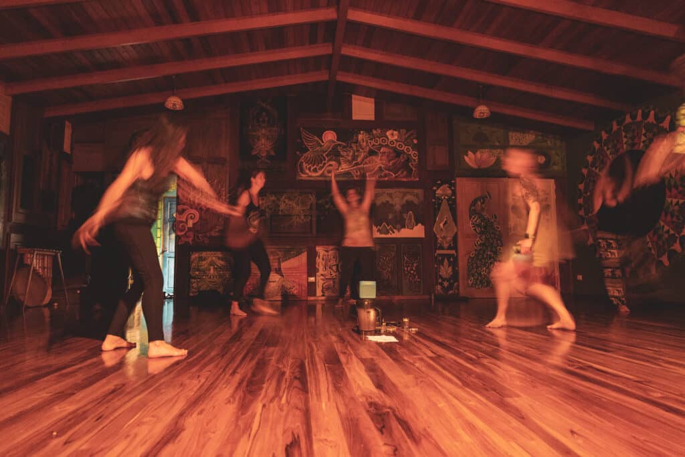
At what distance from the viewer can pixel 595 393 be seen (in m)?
1.60

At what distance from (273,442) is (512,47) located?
21.2ft

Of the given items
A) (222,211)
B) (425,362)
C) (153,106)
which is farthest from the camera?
(153,106)

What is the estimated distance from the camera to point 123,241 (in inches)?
90.4

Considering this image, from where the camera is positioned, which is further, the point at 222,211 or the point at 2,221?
the point at 2,221

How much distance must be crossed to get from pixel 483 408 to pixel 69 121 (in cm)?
876

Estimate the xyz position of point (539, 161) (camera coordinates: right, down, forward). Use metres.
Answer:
(4.11, -1.39, 8.45)

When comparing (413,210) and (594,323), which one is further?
(413,210)

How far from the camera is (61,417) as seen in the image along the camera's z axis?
134 centimetres

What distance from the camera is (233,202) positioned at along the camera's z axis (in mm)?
7844

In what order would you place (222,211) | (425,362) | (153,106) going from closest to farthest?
(425,362), (222,211), (153,106)

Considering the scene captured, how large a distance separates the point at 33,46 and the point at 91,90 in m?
1.49

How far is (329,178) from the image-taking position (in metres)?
7.96

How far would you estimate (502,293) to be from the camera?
368 cm

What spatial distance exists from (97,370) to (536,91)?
7.36 metres

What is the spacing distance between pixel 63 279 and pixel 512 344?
20.8 feet

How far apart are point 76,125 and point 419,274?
7.23 metres

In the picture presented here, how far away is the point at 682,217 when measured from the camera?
5.00m

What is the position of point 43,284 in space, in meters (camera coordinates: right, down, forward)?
(-4.17, 0.78, 5.66)

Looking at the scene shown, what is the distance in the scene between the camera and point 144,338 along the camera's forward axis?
3.07m

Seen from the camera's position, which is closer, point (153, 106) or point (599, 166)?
point (599, 166)

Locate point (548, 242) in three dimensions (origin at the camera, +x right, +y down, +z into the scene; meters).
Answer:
(4.34, 0.30, 8.52)

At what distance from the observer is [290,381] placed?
177cm
